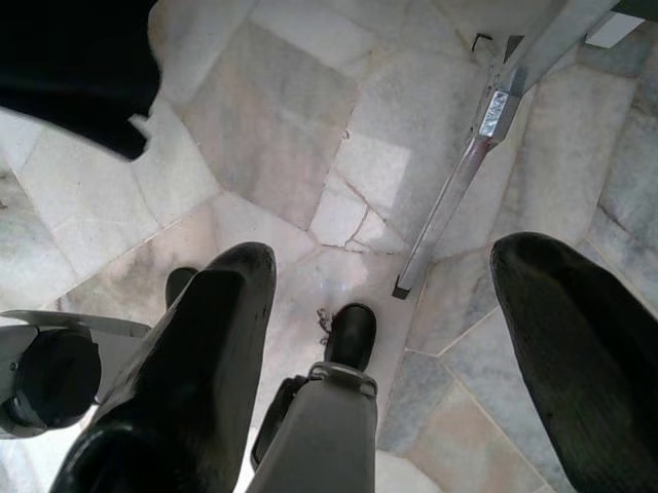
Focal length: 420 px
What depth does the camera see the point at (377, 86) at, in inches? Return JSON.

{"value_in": 25.9}

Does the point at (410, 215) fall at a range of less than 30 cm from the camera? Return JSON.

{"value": false}

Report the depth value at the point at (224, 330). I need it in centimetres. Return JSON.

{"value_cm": 6.4}

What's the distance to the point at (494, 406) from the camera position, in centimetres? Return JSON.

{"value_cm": 64.1}

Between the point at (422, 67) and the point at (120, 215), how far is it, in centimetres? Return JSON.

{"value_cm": 55.4}

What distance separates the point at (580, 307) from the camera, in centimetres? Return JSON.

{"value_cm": 6.9}

